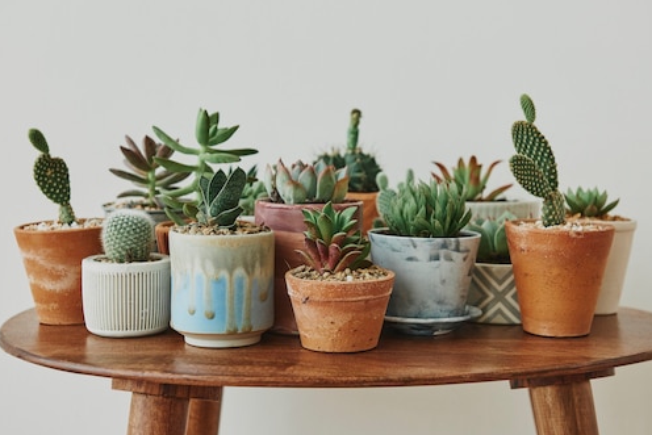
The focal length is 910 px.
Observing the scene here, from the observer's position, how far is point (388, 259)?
1.15 metres

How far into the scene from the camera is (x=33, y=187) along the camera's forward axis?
1.93 meters

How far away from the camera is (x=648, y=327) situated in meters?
1.21

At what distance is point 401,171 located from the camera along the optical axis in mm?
1893

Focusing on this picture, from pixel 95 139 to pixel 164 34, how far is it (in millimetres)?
265

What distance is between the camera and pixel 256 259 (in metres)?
1.08

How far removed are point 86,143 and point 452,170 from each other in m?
0.86

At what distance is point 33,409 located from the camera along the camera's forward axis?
1965 millimetres

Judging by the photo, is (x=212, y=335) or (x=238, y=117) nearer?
(x=212, y=335)

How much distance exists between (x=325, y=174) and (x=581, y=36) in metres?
0.90

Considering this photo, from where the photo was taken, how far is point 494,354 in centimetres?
106

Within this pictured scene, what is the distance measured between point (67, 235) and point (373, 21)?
0.91 m

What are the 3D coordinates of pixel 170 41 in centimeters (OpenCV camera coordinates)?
(-33, -37, 191)

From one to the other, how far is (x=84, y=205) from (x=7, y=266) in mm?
205

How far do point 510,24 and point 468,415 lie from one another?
0.81 metres

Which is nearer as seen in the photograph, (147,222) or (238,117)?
(147,222)

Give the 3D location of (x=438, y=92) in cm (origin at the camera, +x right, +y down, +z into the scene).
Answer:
(23, -26, 188)

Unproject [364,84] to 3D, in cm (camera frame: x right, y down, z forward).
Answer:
(8, -28, 189)

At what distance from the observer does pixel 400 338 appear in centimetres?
115

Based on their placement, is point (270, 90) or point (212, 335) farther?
point (270, 90)

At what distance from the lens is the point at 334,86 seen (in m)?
1.90
